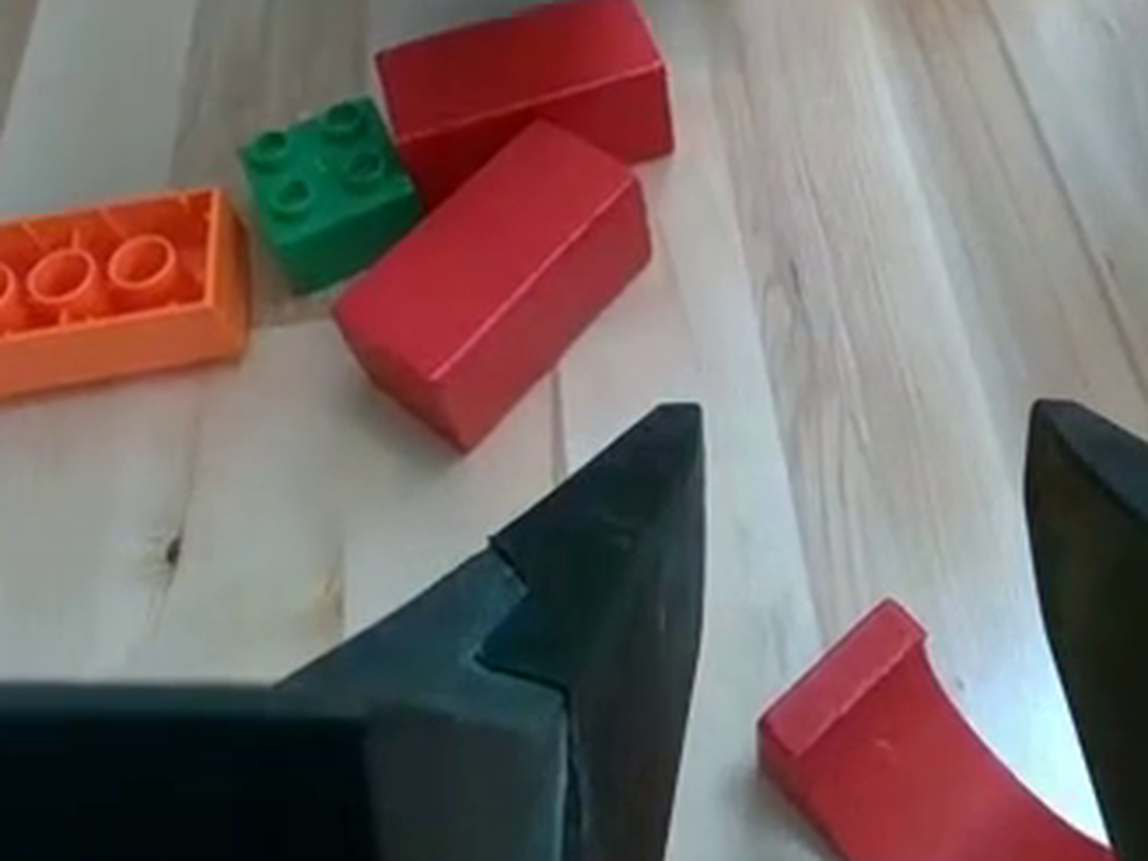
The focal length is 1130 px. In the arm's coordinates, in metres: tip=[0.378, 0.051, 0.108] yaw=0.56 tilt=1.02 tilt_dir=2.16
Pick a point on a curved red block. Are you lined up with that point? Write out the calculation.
Curved red block: pixel (880, 761)
Where the gripper would land if lowered straight down: (833, 708)
Gap right in the image ≈ 0.007 m
Gap up in the image ≈ -0.003 m
Image right, in the arm's axes = (cos(yaw), sin(yaw)) = (cos(0.56), sin(0.56)) = (0.847, 0.531)
Image up, in the arm's axes = (-sin(yaw), cos(yaw)) = (-0.531, 0.847)
Move = gap right * image right + gap up * image up = 0.007 * (0.847, 0.531) + (-0.003) * (-0.531, 0.847) = (0.008, 0.001) m
Goal = tip + move = (0.378, 0.051) + (0.008, 0.001) = (0.386, 0.052) m
Length of the move = sqrt(0.008^2 + 0.001^2) = 0.008 m
Lined up (within 0.02 m)? 0.008 < 0.02, so yes
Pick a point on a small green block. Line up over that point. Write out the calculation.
Small green block: pixel (334, 190)
Where the gripper would land if lowered straight down: (833, 708)
Gap right in the image ≈ -0.104 m
Gap up in the image ≈ 0.110 m
Image right, in the arm's axes = (cos(yaw), sin(yaw)) = (cos(0.56), sin(0.56)) = (0.847, 0.531)
Image up, in the arm's axes = (-sin(yaw), cos(yaw)) = (-0.531, 0.847)
Move = gap right * image right + gap up * image up = -0.104 * (0.847, 0.531) + 0.110 * (-0.531, 0.847) = (-0.146, 0.038) m
Goal = tip + move = (0.378, 0.051) + (-0.146, 0.038) = (0.232, 0.089) m
Length of the move = sqrt((-0.146)^2 + 0.038^2) = 0.151 m
Lined up before moving (within 0.02 m)? 0.151 >= 0.02, so no
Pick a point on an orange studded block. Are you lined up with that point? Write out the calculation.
Orange studded block: pixel (78, 295)
Where the gripper would land if lowered straight down: (833, 708)
Gap right in the image ≈ -0.148 m
Gap up in the image ≈ 0.080 m
Image right, in the arm's axes = (cos(yaw), sin(yaw)) = (cos(0.56), sin(0.56)) = (0.847, 0.531)
Image up, in the arm's axes = (-sin(yaw), cos(yaw)) = (-0.531, 0.847)
Move = gap right * image right + gap up * image up = -0.148 * (0.847, 0.531) + 0.080 * (-0.531, 0.847) = (-0.168, -0.011) m
Goal = tip + move = (0.378, 0.051) + (-0.168, -0.011) = (0.210, 0.040) m
Length of the move = sqrt((-0.168)^2 + (-0.011)^2) = 0.168 m
Lined up (within 0.02 m)? 0.168 >= 0.02, so no
